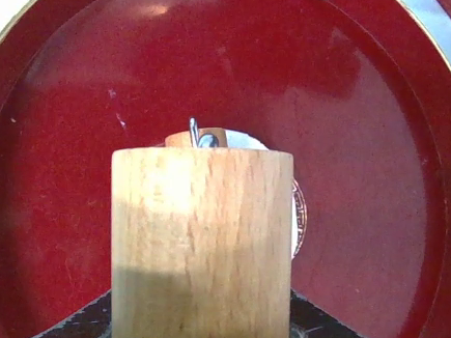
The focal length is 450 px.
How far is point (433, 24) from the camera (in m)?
0.296
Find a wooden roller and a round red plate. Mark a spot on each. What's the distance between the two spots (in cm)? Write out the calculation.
Wooden roller: at (200, 248), depth ≈ 7.7 cm
Round red plate: at (148, 46), depth ≈ 23.4 cm
Difference across the image ≈ 9.9 cm
Depth difference = 23.4 - 7.7 = 15.7 cm
Straight-line distance = √(difference across the image² + depth difference²) = √(9.9² + 15.7²) = 18.6 cm
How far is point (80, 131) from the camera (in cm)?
22.4
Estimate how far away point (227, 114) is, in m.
0.246
